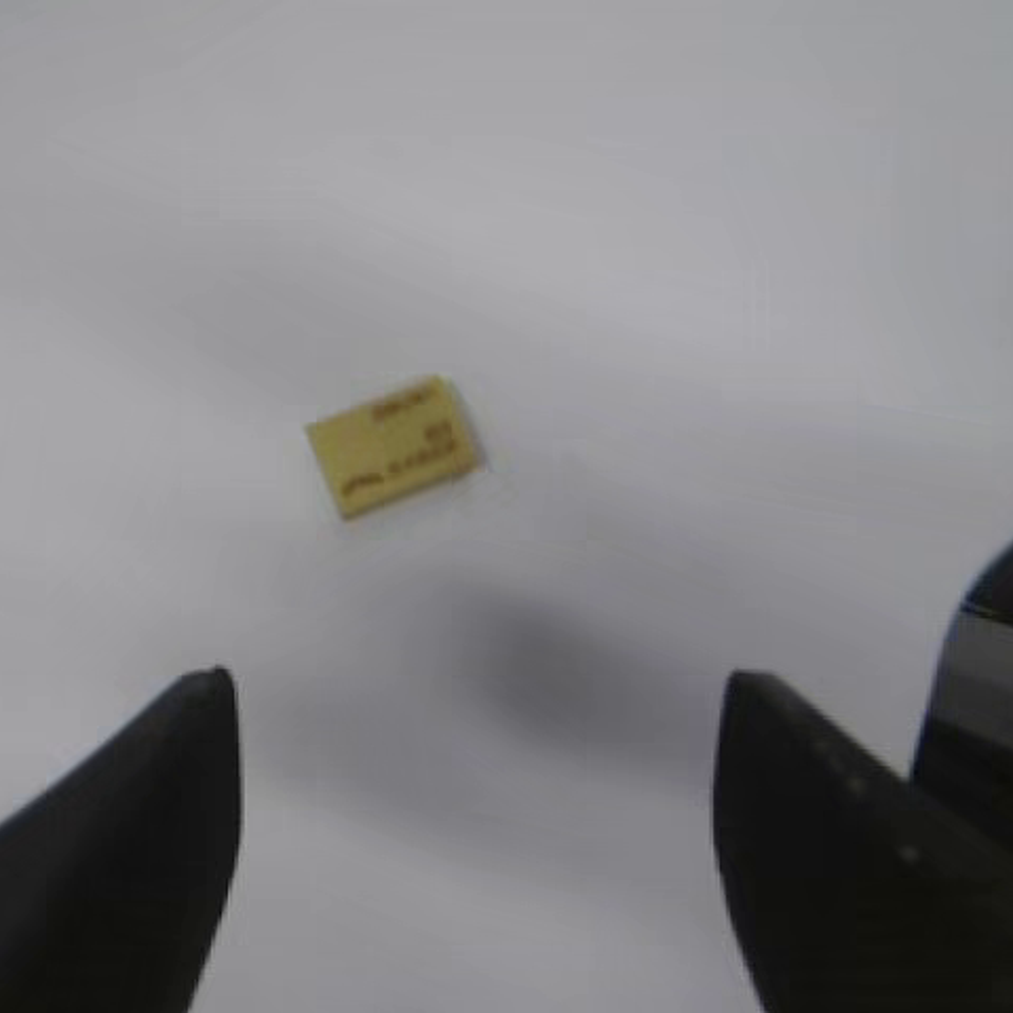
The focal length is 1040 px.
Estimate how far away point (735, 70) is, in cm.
24.4
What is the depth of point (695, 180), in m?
0.239
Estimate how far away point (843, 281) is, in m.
0.237
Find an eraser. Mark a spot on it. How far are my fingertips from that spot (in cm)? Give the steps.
Where the fingertips would meet: pixel (475, 777), depth ≈ 12.0 cm
Eraser: pixel (393, 448), depth ≈ 22.2 cm
Forward = object depth - fingertip depth = 22.2 - 12.0 = 10.2 cm
Right of the fingertips ≈ -1.5 cm
Down from the fingertips ≈ -4.0 cm
Total distance = √(forward² + right² + down²) = √(10.2² + (-1.5)² + (-4.0)²) = 11.1 cm
